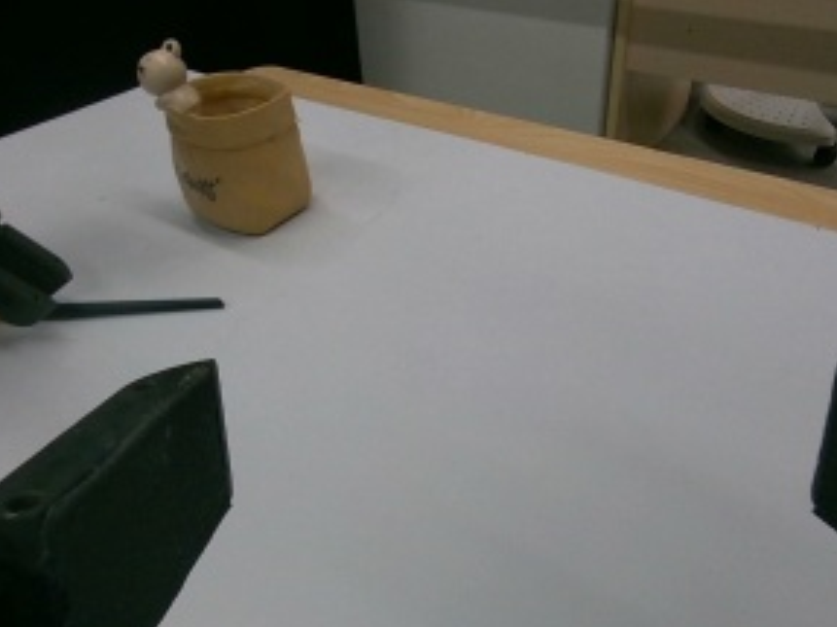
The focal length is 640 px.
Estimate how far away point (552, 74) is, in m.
1.508
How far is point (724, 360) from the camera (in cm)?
29.1
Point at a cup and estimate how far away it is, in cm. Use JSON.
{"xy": [237, 153], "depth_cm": 35.7}
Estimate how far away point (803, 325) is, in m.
0.308
